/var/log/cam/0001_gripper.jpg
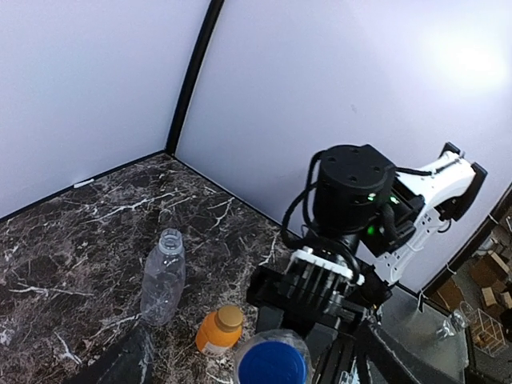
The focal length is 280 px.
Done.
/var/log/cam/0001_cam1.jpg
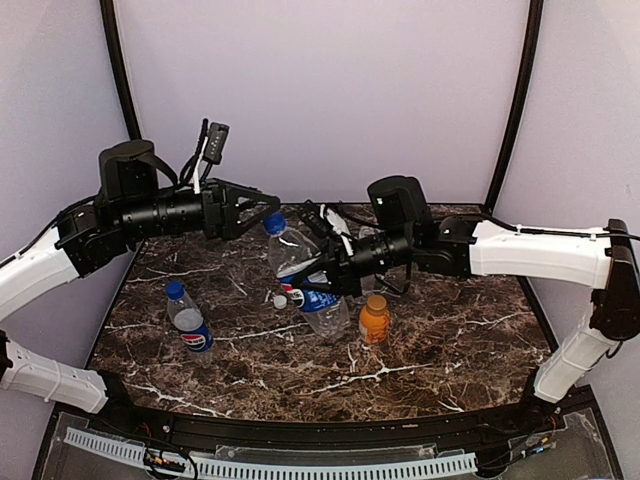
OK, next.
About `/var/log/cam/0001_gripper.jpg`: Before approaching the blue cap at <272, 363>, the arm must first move eight millimetres right and twenty-four millimetres down.
